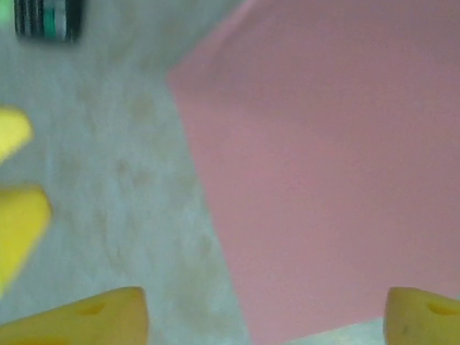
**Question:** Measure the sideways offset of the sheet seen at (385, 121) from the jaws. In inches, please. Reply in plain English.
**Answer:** Relative to the jaws, the side-to-side position of the sheet seen at (385, 121) is 2.3 in to the right.

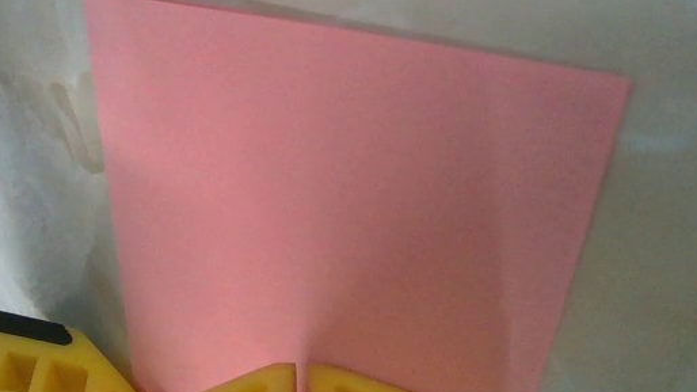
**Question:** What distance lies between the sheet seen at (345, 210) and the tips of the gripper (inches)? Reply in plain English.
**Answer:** The straight-line distance between the gripper tips and the sheet seen at (345, 210) is 1.4 in.

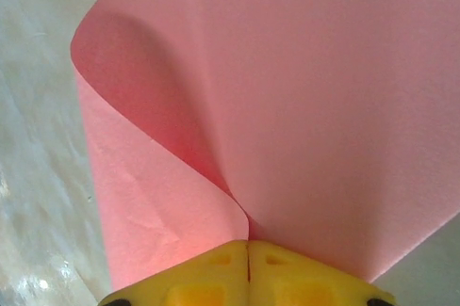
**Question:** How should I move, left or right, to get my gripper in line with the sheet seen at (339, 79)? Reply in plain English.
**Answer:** For alignment with the sheet seen at (339, 79), the direction of travel is right.

